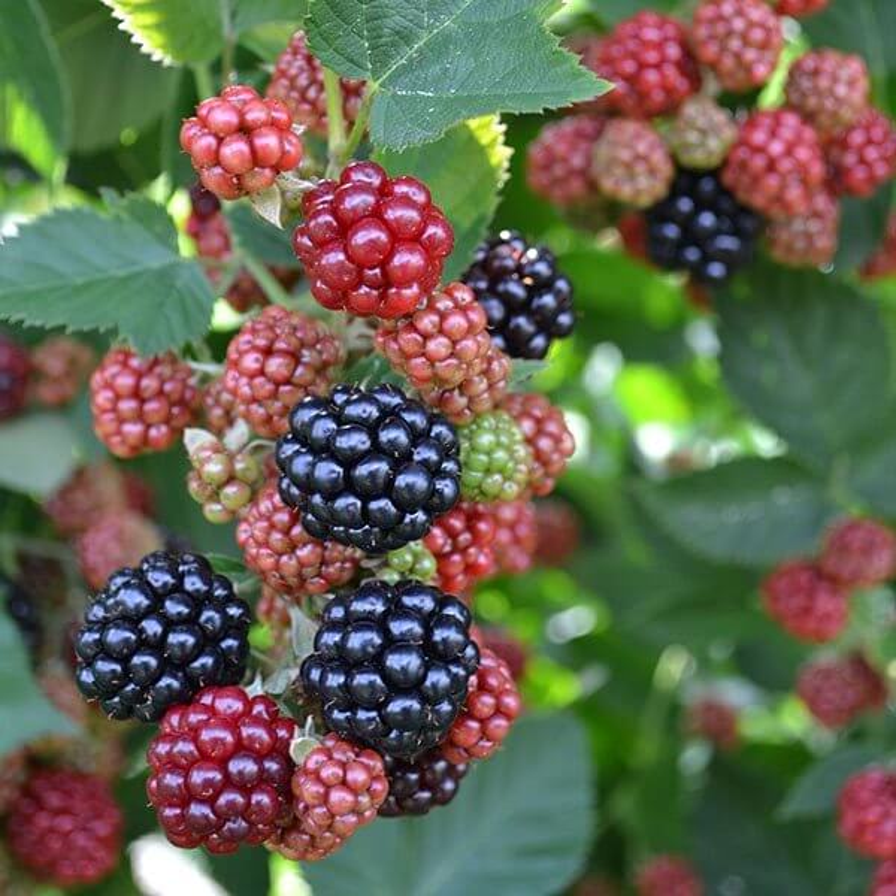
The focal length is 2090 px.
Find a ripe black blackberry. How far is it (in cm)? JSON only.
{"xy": [368, 466], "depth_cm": 27.8}
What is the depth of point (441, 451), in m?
0.28
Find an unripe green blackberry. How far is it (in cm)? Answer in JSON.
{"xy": [493, 459], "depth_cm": 30.0}
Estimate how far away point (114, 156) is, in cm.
42.3
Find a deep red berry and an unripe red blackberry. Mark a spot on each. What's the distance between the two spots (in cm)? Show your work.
Deep red berry: at (221, 771), depth ≈ 27.9 cm
Unripe red blackberry: at (372, 242), depth ≈ 27.5 cm
Gap in the image plane ≈ 7.3 cm
Depth gap = 27.9 - 27.5 = 0.4 cm
Total distance = sqrt(gap in the image plane^2 + depth gap^2) = sqrt(7.3^2 + 0.4^2) = 7.3 cm
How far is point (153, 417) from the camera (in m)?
0.32
